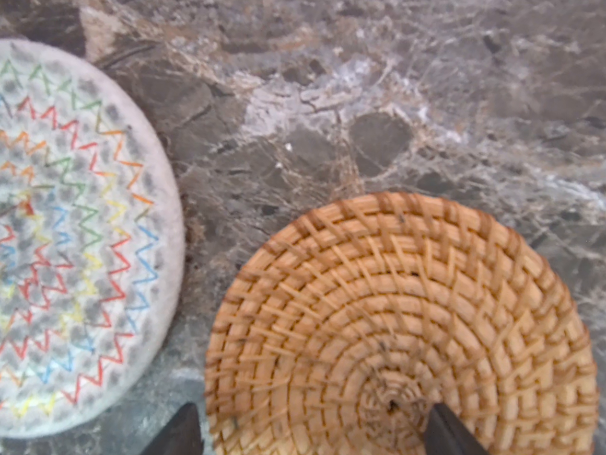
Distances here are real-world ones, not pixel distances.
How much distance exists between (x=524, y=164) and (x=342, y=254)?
54 millimetres

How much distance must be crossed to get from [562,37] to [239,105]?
8.8 cm

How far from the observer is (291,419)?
0.098 metres

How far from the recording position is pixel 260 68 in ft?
0.321

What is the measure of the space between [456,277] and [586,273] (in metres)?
0.037

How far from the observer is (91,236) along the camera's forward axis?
99 millimetres

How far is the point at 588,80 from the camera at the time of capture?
3.56 inches

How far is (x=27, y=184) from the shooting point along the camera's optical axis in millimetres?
99

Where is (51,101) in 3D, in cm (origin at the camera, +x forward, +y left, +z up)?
(9.6, 6.8, 3.2)

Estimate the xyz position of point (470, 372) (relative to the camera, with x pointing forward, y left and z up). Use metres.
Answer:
(0.093, -0.045, -0.036)

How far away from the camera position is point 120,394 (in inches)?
3.97

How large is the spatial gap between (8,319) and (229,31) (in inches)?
3.92

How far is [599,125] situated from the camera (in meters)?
0.091

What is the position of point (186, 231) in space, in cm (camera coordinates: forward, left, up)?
(10.3, 3.4, -0.1)

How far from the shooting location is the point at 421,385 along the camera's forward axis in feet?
0.311

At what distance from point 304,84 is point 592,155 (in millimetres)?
79

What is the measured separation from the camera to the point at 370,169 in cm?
9.7

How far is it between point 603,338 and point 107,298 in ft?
0.451
